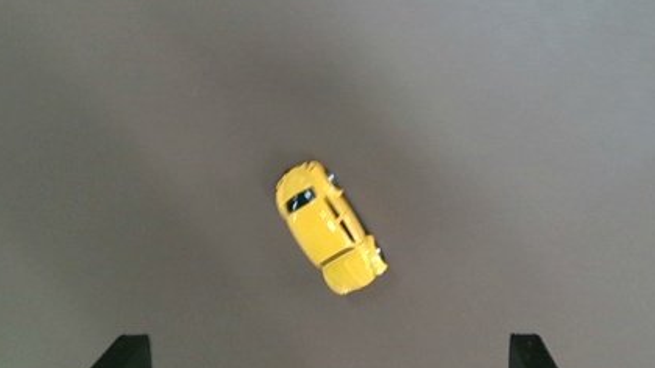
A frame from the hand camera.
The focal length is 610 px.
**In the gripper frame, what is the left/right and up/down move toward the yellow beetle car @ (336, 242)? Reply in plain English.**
Move the gripper 1.5cm left and 5.4cm down.

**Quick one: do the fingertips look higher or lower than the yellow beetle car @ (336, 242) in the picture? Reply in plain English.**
In the picture, the fingertips appear lower than the yellow beetle car @ (336, 242).

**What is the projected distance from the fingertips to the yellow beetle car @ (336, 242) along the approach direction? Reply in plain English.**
27.5cm or so.

